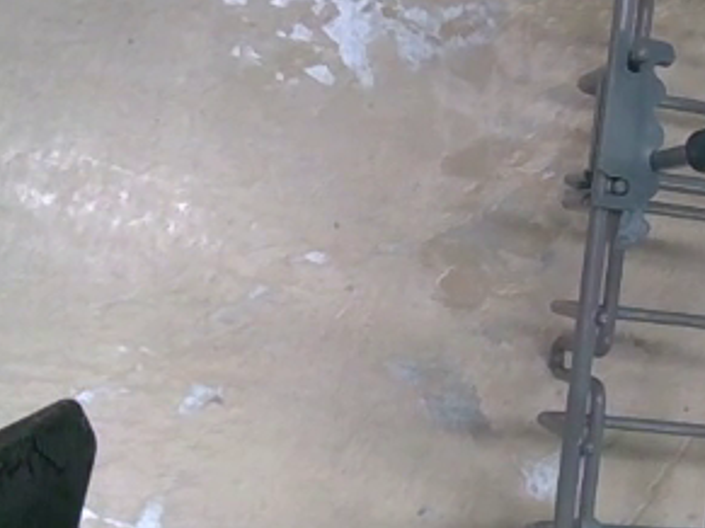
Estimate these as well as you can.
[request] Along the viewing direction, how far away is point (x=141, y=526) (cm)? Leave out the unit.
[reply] 30.3
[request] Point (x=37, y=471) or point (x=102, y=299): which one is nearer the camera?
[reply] point (x=37, y=471)
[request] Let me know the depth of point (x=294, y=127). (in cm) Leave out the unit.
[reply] 30.0
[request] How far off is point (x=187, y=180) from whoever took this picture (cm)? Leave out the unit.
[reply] 29.9
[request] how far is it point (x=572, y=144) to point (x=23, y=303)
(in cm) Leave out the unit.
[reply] 16.2
